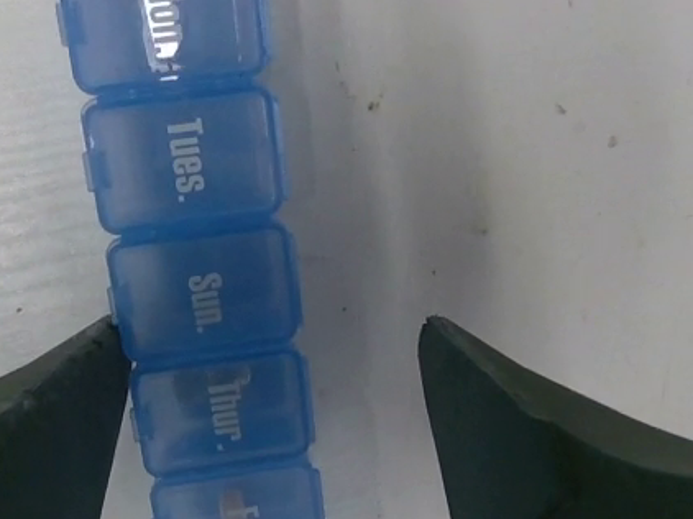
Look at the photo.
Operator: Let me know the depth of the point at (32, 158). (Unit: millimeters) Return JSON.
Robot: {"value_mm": 141}
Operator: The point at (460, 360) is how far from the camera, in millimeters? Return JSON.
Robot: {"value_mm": 122}
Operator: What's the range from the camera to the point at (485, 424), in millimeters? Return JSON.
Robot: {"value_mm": 109}
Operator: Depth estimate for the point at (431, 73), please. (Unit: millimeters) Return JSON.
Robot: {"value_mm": 155}
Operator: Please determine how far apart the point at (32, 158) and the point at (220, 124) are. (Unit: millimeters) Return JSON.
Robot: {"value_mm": 50}
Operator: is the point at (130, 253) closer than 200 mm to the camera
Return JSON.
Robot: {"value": true}
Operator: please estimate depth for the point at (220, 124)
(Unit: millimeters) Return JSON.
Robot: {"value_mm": 126}
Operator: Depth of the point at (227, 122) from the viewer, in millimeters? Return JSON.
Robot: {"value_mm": 126}
